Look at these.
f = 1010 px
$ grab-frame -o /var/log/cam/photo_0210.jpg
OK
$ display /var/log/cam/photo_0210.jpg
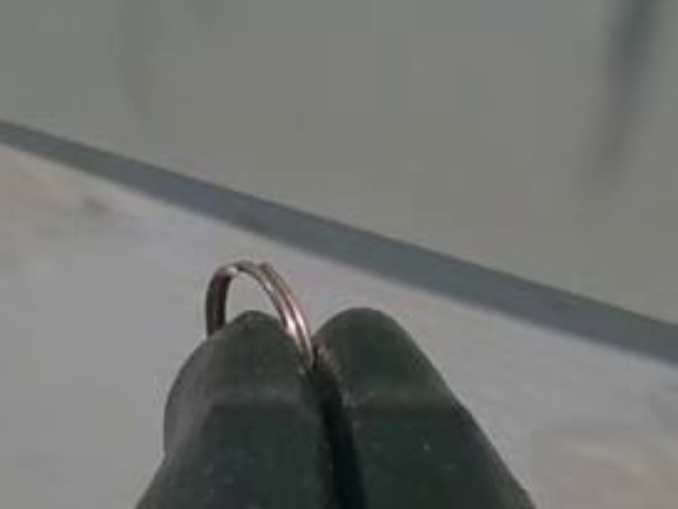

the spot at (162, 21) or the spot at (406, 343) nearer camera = spot at (406, 343)
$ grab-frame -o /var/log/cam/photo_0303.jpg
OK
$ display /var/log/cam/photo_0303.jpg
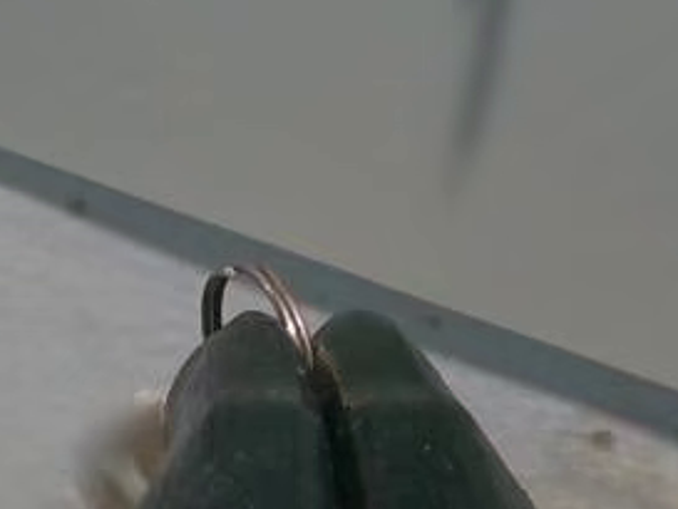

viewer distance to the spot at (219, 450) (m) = 0.071
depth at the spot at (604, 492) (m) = 0.182
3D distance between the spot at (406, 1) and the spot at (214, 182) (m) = 0.053
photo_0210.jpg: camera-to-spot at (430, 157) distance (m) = 0.241
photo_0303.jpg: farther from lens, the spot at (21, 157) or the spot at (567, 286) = spot at (21, 157)
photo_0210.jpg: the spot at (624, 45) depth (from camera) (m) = 0.217
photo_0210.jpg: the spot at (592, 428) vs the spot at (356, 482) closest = spot at (356, 482)
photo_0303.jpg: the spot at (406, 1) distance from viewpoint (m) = 0.166
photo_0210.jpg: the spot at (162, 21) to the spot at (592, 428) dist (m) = 0.147
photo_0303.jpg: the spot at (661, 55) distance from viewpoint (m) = 0.152
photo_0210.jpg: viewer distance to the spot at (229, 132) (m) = 0.262
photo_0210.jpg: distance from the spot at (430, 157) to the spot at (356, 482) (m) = 0.177
